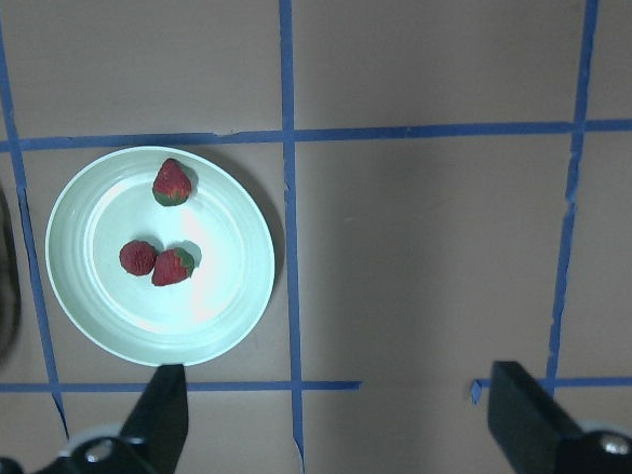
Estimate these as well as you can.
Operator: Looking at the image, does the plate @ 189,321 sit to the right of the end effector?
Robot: no
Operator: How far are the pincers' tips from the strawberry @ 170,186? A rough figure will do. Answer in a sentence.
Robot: From the fingertips, the distance to the strawberry @ 170,186 comes to 29 cm.
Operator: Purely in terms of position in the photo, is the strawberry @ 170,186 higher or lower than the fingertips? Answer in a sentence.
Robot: In the photo, the strawberry @ 170,186 appears higher than the fingertips.
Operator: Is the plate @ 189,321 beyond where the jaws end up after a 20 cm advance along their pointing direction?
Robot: yes
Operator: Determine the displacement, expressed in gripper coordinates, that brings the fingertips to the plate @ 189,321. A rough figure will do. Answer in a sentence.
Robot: In the end effector's own frame, reaching the plate @ 189,321 takes a move of 12 cm to the left, 8 cm down and 29 cm forward.
